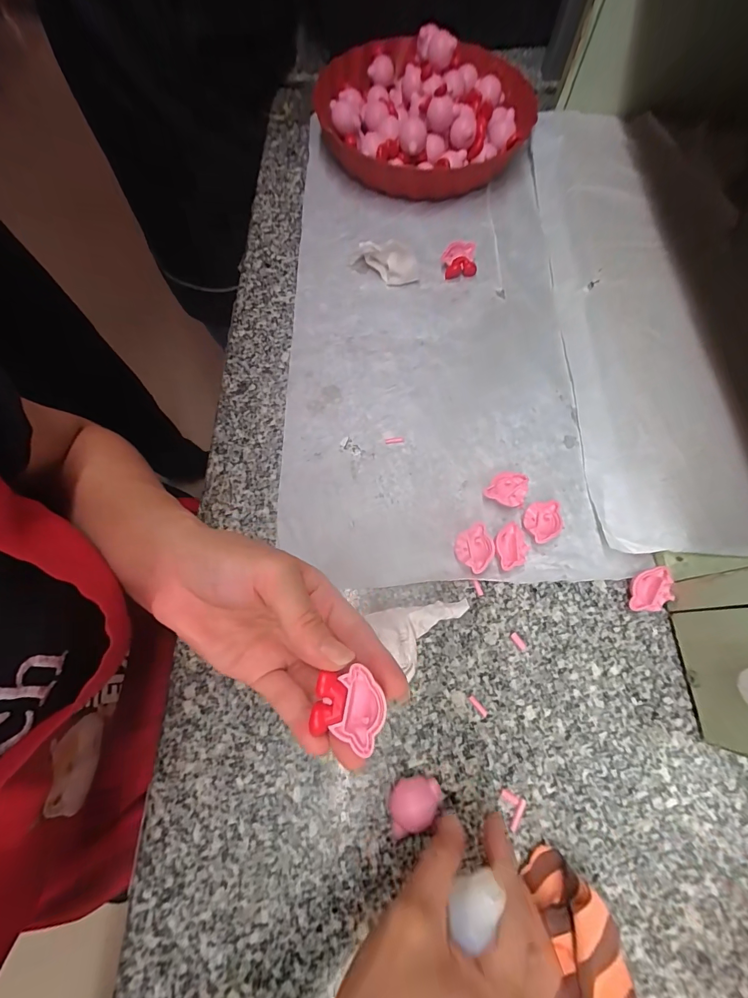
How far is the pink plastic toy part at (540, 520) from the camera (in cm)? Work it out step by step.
Endpoints: (542, 501), (542, 544)
Actual span ≈ 3.4 cm
Apparent span = 544 - 501 = 43 px
Focal length ≈ 380 px
Depth = focal length * actual span / apparent span = 380 * 3.4 / 43 = 30.0 cm
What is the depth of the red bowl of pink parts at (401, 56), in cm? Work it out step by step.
Endpoints: (314, 111), (538, 111)
Actual span ≈ 26.3 cm
Apparent span = 538 - 314 = 224 px
Depth = focal length * actual span / apparent span = 380 * 26.3 / 224 = 44.6 cm
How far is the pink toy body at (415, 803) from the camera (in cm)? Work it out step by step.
Endpoints: (417, 775), (416, 834)
Actual span ≈ 3.7 cm
Apparent span = sqrt((417 - 416)^2 + (834 - 775)^2) = 59 px
Depth = focal length * actual span / apparent span = 380 * 3.7 / 59 = 23.8 cm
